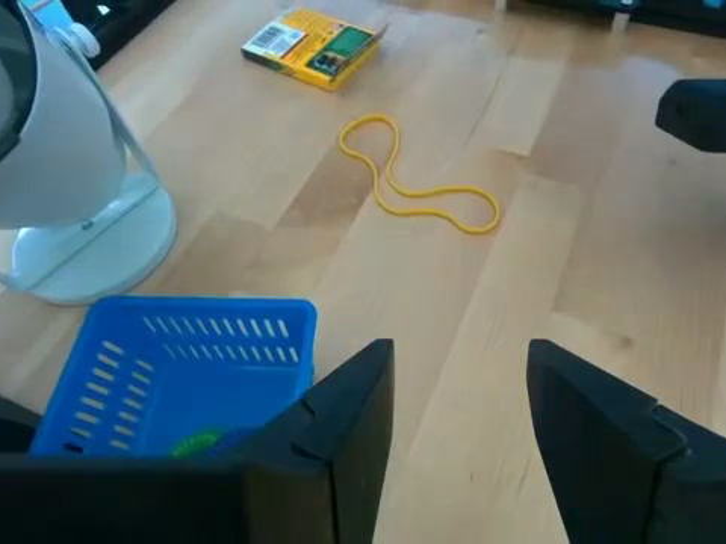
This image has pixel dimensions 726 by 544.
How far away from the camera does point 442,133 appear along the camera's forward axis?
14.45 inches

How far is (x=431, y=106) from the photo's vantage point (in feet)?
1.262

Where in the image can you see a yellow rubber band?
(443, 191)

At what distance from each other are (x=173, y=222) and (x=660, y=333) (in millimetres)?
317

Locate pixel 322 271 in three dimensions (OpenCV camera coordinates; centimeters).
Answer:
(-2.5, 0.0, 31.7)

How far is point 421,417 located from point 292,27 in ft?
1.183

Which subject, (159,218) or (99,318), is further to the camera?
(159,218)

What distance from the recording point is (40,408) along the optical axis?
29.3 cm

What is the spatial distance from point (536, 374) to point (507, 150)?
0.940 feet

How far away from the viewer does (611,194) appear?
317mm

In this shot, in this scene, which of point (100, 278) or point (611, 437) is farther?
point (100, 278)

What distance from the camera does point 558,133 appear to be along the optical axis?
35.2cm

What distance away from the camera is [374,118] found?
38.5 centimetres

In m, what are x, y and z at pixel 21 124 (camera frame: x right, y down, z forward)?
(-0.129, -0.056, 0.200)

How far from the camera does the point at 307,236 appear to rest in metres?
0.332

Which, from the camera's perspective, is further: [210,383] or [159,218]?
[159,218]

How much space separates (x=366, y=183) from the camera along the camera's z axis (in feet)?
1.148

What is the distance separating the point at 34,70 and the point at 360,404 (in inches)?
8.04
